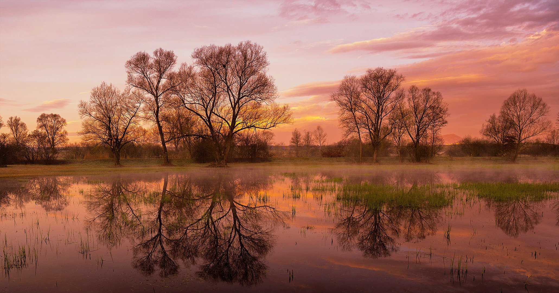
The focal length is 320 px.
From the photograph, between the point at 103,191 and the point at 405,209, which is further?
the point at 103,191

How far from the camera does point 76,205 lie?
13117 mm

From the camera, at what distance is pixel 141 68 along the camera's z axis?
41.9 meters

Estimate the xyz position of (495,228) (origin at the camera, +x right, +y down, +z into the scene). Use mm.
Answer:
(6220, 2356, 9188)

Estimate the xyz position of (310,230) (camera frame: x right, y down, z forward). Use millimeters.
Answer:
(876, 2372, 9039)

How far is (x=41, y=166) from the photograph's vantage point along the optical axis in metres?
44.6

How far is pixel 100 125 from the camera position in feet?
154

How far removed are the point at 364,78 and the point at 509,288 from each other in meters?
46.9

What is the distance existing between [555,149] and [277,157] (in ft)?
194

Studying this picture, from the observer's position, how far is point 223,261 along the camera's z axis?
6477 mm

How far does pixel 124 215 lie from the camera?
11.1 m

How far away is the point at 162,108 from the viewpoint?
43688 mm

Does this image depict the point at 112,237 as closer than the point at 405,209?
Yes

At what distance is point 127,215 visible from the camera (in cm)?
1098

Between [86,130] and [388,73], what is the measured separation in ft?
148

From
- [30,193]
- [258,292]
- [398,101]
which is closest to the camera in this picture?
[258,292]

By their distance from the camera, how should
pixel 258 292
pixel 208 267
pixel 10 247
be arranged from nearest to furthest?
pixel 258 292 < pixel 208 267 < pixel 10 247

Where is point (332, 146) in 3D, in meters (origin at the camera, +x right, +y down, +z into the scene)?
(11.04, -0.03, 66.94)

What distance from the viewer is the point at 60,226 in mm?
9523

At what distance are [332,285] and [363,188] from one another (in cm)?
1200

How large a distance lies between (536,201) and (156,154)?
190 ft

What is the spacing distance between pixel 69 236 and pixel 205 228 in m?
3.56

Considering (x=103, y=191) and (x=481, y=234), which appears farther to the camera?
(x=103, y=191)
